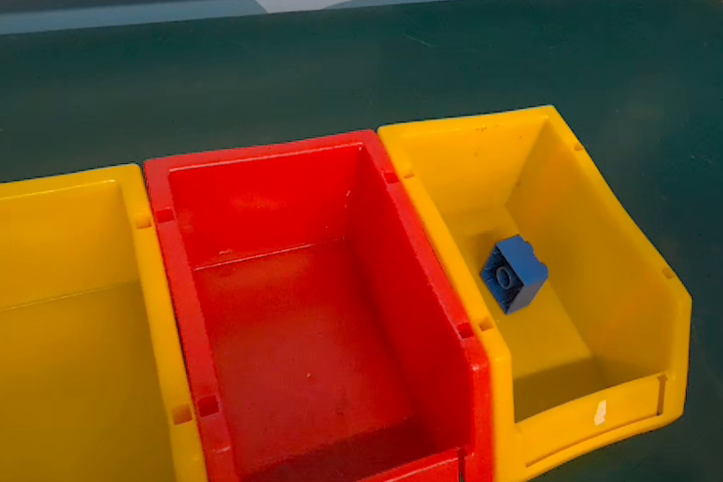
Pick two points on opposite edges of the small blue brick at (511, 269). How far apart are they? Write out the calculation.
True span: about 3.6 cm
Edge pixels: (495, 246), (532, 299)
Apparent span = sqrt((532 - 495)^2 + (299 - 246)^2) = 65 px
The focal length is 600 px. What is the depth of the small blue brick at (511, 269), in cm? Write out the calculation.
Distance from the camera = focal length * true span / apparent span = 600 * 3.6 / 65 = 33.2 cm
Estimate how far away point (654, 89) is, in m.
0.544
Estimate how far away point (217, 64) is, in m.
0.448
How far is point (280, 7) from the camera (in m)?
0.496
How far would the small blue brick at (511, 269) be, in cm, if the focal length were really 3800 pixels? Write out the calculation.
Distance from the camera = focal length * true span / apparent span = 3800 * 3.6 / 65 = 210.5 cm
